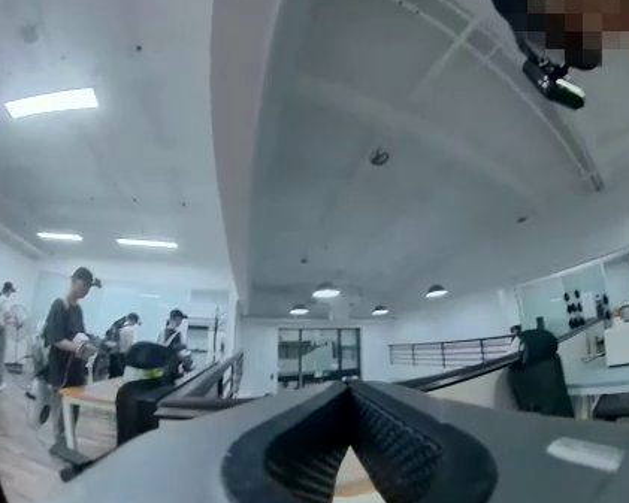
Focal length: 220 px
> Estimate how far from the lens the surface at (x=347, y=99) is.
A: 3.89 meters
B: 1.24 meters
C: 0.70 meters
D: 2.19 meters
D: 2.19 meters
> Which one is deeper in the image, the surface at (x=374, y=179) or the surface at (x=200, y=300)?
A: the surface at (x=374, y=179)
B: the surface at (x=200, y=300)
B: the surface at (x=200, y=300)
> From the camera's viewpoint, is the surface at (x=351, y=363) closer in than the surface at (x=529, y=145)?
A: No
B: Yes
A: No
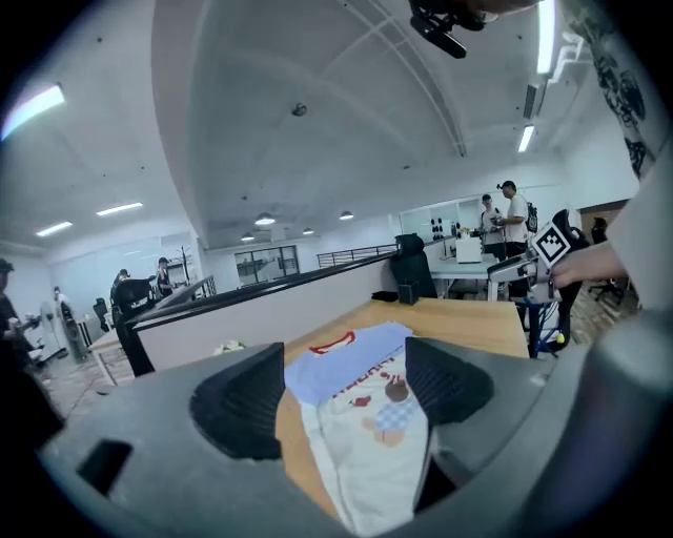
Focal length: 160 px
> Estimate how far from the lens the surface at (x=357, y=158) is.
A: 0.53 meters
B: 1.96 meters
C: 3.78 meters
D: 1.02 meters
C: 3.78 meters
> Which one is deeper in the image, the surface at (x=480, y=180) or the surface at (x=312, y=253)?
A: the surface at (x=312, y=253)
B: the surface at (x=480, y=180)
A: the surface at (x=312, y=253)
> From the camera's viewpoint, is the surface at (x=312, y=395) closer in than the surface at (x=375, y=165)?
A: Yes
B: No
A: Yes
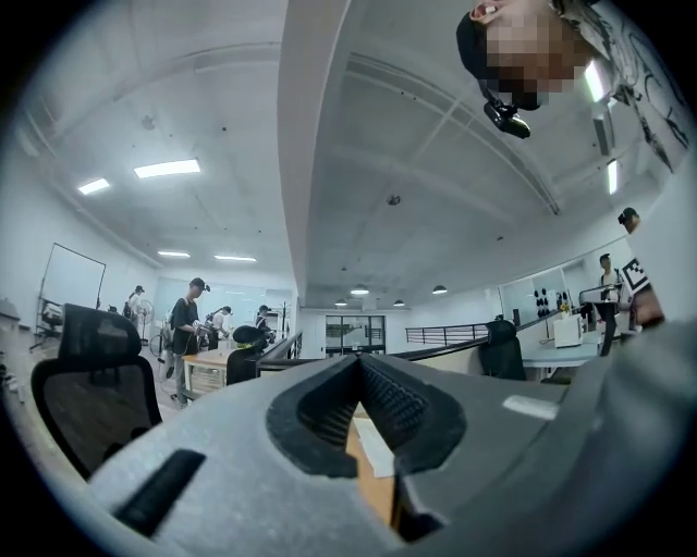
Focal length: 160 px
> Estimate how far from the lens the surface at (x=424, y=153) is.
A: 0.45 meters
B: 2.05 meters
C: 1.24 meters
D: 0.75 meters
B: 2.05 meters
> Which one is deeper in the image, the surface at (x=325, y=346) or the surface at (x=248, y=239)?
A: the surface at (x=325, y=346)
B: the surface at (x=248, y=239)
A: the surface at (x=325, y=346)
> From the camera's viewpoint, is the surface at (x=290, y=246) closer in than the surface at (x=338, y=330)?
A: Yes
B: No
A: Yes
